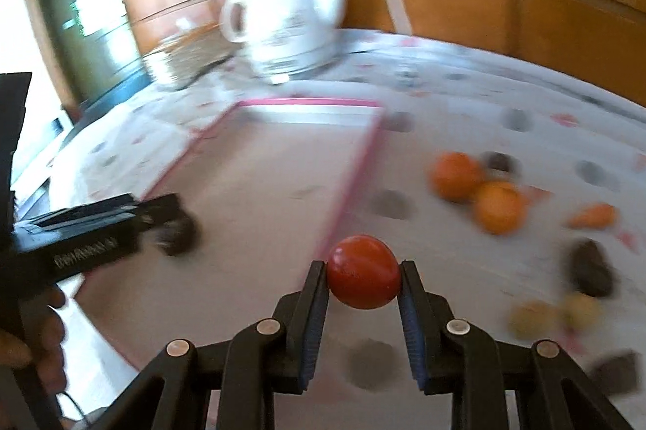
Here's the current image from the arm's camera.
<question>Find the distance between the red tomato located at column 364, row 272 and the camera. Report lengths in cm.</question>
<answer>I'd say 10.4 centimeters.</answer>
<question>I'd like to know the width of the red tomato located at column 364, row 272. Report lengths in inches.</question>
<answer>About 1.1 inches.</answer>
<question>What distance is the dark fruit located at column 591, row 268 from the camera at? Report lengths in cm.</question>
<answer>15.3 centimeters, roughly.</answer>
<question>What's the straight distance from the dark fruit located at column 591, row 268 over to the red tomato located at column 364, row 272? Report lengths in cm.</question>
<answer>16.0 centimeters</answer>
